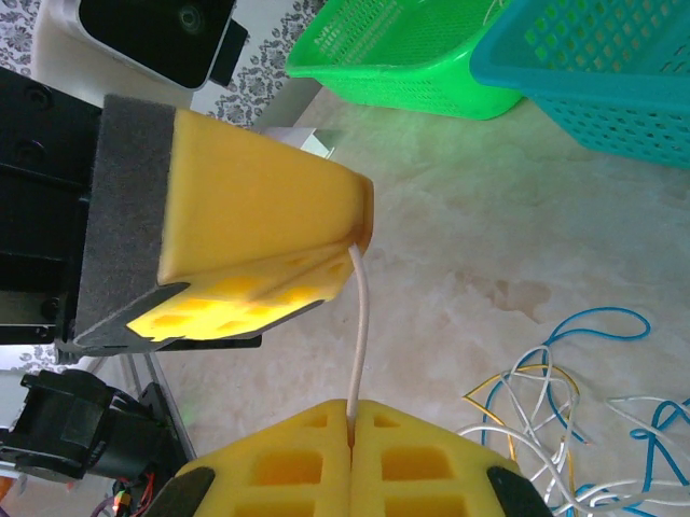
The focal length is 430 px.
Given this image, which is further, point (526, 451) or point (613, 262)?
point (613, 262)

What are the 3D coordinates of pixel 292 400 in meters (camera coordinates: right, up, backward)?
(-0.046, -0.120, -0.371)

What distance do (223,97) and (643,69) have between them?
1.916ft

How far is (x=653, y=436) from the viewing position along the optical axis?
20.2cm

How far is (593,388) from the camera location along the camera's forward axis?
22.9 centimetres

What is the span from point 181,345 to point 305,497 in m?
0.07

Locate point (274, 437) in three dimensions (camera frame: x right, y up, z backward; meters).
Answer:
(-0.012, -0.030, -0.073)

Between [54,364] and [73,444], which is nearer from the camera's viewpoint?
[73,444]

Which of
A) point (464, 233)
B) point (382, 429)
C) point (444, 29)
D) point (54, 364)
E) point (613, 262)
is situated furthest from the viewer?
point (54, 364)

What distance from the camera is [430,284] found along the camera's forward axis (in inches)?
13.38

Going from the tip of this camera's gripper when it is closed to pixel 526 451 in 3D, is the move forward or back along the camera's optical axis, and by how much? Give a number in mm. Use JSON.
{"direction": "forward", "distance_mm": 140}

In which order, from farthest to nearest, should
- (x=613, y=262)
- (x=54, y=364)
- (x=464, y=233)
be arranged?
(x=54, y=364)
(x=464, y=233)
(x=613, y=262)

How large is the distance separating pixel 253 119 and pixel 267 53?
0.11 meters

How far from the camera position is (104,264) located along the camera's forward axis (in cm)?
8.5

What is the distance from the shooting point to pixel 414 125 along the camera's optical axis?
471 millimetres

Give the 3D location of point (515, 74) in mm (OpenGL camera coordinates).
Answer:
(97, 107, -239)

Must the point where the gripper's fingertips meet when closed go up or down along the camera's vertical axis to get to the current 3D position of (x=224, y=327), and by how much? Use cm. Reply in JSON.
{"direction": "up", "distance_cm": 1.9}

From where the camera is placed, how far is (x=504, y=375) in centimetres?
26.4

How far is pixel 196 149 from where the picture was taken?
0.252 ft

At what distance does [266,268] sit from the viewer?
0.264 ft

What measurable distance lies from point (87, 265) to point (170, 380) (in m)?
0.49

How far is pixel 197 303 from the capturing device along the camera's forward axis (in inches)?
3.40

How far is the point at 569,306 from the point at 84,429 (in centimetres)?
41.0

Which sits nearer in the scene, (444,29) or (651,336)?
(651,336)

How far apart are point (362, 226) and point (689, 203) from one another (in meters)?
0.26

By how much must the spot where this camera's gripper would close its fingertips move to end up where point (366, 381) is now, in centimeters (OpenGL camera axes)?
(1.6, -5.7, -23.7)

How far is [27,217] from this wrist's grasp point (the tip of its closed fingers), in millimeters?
91
